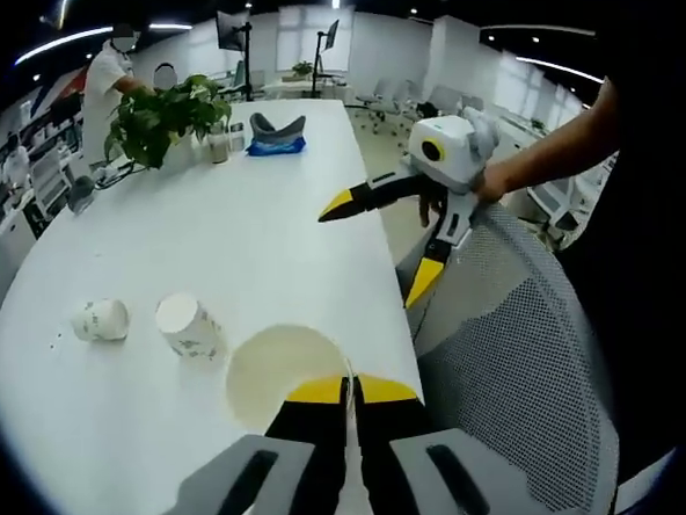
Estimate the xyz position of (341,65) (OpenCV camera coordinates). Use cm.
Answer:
(-5.8, -411.1, 406.9)

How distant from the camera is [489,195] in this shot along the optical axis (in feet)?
0.783

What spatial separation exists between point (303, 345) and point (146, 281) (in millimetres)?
351

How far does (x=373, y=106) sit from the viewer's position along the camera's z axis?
12.371 ft

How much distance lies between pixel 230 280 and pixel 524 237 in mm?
387

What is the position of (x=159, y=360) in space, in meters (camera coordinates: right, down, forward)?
(-0.233, 0.128, 0.224)

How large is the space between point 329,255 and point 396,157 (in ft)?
9.322

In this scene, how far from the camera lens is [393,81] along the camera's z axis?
412.0 centimetres

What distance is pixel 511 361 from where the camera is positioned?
0.200 metres

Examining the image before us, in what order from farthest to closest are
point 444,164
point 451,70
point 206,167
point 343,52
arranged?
point 343,52, point 451,70, point 206,167, point 444,164

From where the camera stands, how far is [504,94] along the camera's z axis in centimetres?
354.8

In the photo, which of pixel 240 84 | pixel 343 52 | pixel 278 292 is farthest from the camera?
pixel 343 52

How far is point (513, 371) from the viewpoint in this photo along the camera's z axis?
0.192 metres

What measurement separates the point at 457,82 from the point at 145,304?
540.6 cm

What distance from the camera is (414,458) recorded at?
4.5 cm

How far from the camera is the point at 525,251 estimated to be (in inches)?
8.43

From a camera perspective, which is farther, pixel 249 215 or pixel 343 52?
pixel 343 52

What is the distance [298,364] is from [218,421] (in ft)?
0.544

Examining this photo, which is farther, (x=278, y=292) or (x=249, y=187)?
(x=249, y=187)

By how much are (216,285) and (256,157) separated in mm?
484

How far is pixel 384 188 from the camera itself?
0.884ft

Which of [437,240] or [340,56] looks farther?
[340,56]

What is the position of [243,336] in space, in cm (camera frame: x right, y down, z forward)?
(-12.1, 9.6, 27.0)
